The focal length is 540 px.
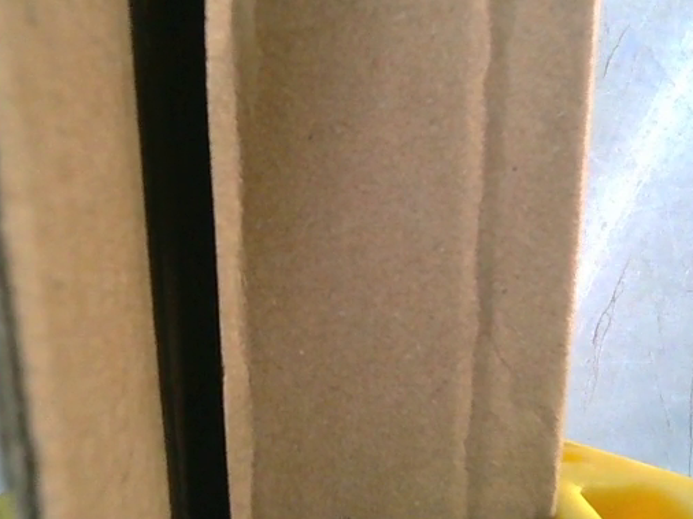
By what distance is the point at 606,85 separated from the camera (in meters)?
0.18

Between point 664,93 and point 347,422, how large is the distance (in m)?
0.18

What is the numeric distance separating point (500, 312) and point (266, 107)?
0.03 m

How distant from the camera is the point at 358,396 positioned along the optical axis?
56mm

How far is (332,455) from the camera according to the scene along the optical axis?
0.06 metres

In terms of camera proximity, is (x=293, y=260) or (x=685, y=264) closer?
(x=293, y=260)

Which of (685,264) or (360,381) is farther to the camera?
(685,264)

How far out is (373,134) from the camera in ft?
0.17

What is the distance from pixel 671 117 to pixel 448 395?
6.94 inches

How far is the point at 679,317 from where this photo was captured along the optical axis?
0.20 metres

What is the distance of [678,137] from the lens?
0.18m

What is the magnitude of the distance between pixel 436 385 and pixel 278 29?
38 millimetres

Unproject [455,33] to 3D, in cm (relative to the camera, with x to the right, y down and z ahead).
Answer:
(1.0, -2.1, 4.9)

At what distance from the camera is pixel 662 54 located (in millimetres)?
180

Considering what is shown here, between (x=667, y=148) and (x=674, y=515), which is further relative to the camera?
(x=667, y=148)

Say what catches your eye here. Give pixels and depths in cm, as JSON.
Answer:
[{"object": "cardboard", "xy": [392, 252], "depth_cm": 5.3}]

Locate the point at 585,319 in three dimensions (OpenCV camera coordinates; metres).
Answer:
(0.090, 0.023, 0.201)

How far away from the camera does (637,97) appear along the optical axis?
183 mm
